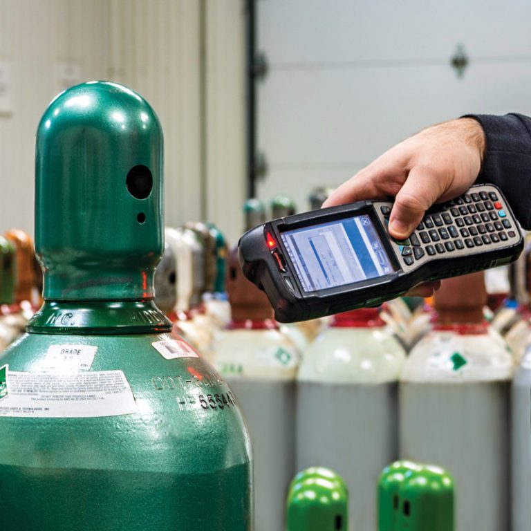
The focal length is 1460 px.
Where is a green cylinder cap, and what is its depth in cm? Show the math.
Position in the image: (99, 193)
Opposite edges: (97, 299), (99, 81)
Size in the image = √((99 − 97)² + (299 − 81)²) = 218 px
Physical size ≈ 15.0 cm
Distance from the camera = focal length × physical size / size in the image = 1460 × 15.0 / 218 = 100.5 cm
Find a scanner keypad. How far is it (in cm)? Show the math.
Position in the image: (458, 226)
Opposite edges: (397, 243), (509, 211)
Size in the image = √((509 − 397)² + (243 − 211)²) = 116 px
Physical size ≈ 9.2 cm
Distance from the camera = focal length × physical size / size in the image = 1460 × 9.2 / 116 = 115.8 cm
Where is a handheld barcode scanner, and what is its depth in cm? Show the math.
Position in the image: (371, 255)
Opposite edges: (245, 274), (518, 226)
Size in the image = √((518 − 245)² + (274 − 226)²) = 277 px
Physical size ≈ 21.4 cm
Distance from the camera = focal length × physical size / size in the image = 1460 × 21.4 / 277 = 112.8 cm
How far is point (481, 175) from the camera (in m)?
1.230
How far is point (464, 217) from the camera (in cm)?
115.5
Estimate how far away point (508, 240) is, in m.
1.156
